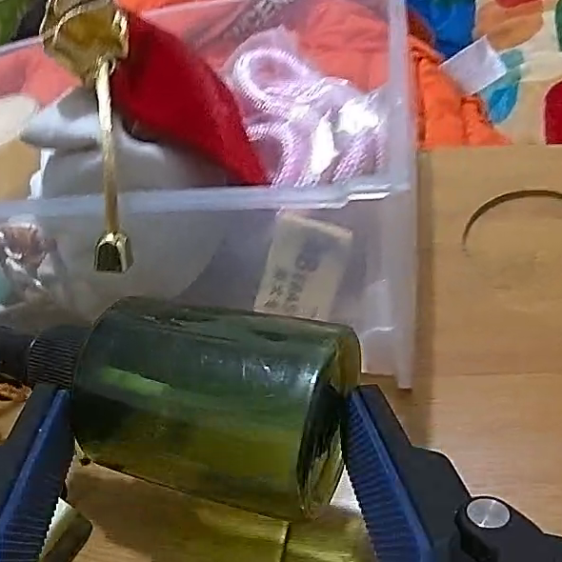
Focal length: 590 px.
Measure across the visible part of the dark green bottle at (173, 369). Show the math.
Actual size ≈ 3.6 cm
Edge pixels: (154, 482), (184, 306)
Size in pixels = sqrt((184 - 154)^2 + (482 - 306)^2) = 179 px
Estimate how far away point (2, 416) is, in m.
0.211
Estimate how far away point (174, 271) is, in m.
0.171
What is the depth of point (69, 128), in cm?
15.9
